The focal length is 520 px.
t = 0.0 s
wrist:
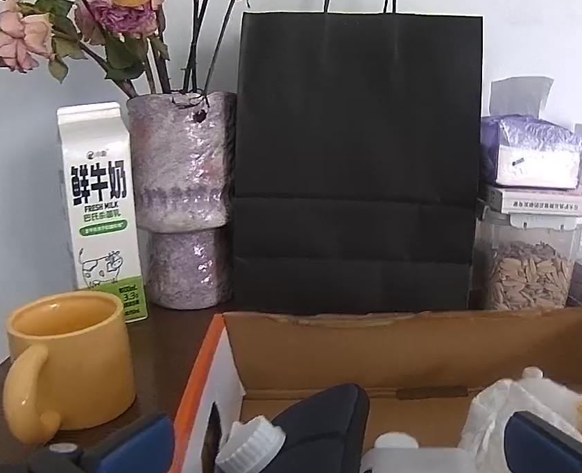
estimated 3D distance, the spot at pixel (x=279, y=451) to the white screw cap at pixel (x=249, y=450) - 1.6 cm
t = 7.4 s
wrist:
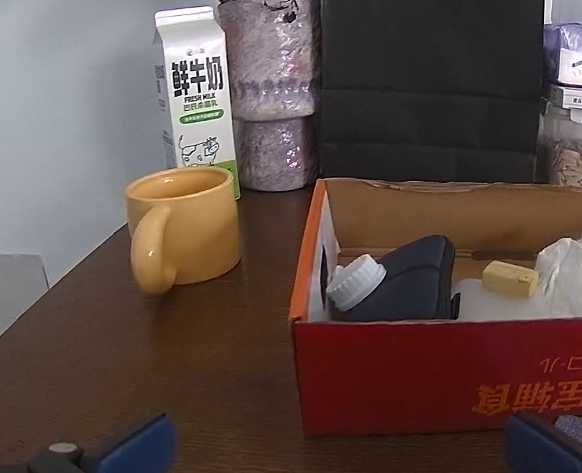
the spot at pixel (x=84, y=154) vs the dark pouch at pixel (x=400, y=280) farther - the spot at pixel (x=84, y=154)
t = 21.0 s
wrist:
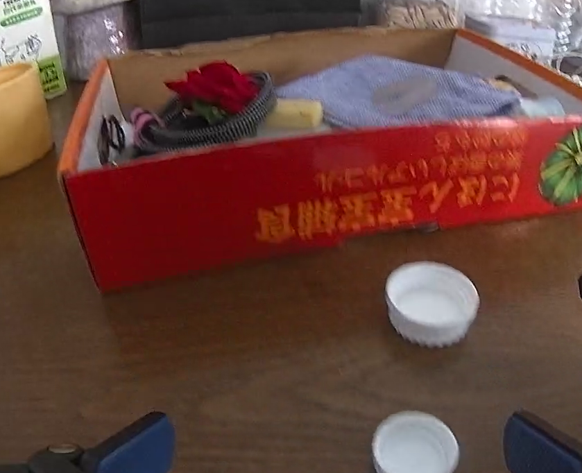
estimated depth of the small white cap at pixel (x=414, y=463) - 16.8 cm
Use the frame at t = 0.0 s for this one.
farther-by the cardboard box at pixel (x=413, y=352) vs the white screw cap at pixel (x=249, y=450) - 12.3 cm
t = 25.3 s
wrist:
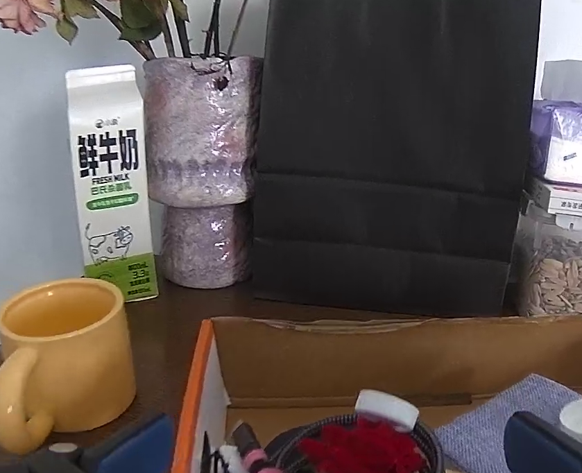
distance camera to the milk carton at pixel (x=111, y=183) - 47.3 cm
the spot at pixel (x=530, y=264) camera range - 47.7 cm
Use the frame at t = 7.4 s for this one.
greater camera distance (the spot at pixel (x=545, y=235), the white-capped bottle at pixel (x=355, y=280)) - the spot at pixel (x=545, y=235)
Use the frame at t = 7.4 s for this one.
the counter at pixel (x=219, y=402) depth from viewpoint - 28.6 cm
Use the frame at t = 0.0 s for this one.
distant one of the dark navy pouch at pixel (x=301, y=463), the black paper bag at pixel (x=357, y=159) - the black paper bag
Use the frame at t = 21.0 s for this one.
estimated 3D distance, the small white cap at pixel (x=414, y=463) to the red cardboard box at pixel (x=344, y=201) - 13.7 cm
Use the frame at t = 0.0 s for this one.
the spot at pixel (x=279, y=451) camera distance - 25.8 cm
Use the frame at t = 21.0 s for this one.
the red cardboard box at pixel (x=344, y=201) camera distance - 26.2 cm
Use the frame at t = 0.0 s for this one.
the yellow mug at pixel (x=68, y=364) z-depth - 32.7 cm
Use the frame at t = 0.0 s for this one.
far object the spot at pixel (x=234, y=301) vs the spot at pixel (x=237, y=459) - the spot at pixel (x=234, y=301)
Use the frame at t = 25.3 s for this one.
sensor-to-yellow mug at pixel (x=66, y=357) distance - 30.1 cm
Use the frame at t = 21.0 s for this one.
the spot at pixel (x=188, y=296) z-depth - 25.4 cm
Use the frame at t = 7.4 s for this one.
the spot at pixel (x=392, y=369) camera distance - 23.0 cm
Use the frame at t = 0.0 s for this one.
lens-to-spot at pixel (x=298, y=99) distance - 52.9 cm
